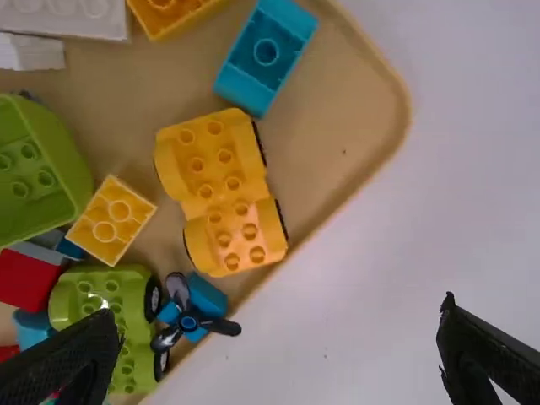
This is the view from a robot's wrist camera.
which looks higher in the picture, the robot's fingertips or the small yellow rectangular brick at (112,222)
The small yellow rectangular brick at (112,222)
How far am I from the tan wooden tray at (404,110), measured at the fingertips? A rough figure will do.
Approx. 6 in
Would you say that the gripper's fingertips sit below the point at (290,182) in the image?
Yes
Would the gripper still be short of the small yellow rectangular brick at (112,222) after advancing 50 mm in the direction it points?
Yes
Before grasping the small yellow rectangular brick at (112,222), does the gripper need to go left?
Yes
